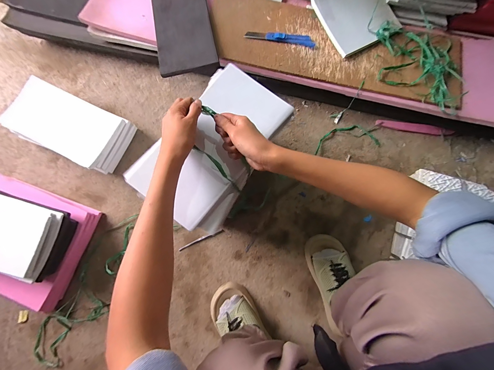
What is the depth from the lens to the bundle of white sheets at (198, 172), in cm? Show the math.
Edges: (273, 93), (174, 219)
Actual size parallel to the image plane: about 29.4 cm
Size in pixels = sqrt((273 - 174)^2 + (219 - 93)^2) = 160 px
Focal length: about 210 px
Depth = focal length * actual size / size in pixels = 210 * 29.4 / 160 = 38.6 cm
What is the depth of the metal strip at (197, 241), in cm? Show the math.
Edges: (178, 249), (223, 229)
Actual size parallel to the image plane: about 13.2 cm
Size in pixels = sqrt((223 - 178)^2 + (249 - 229)^2) = 49 px
Depth = focal length * actual size / size in pixels = 210 * 13.2 / 49 = 56.6 cm
